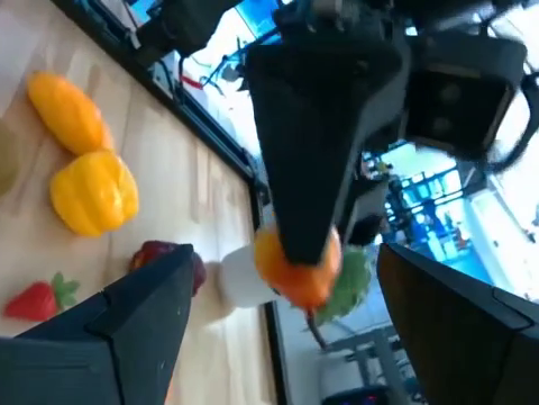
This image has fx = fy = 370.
[request] Would you say the small round orange-yellow fruit at (303, 282) is less than 3.8 centimetres from the gripper's fingertips?
(A) Yes
(B) No
[reply] (A) Yes
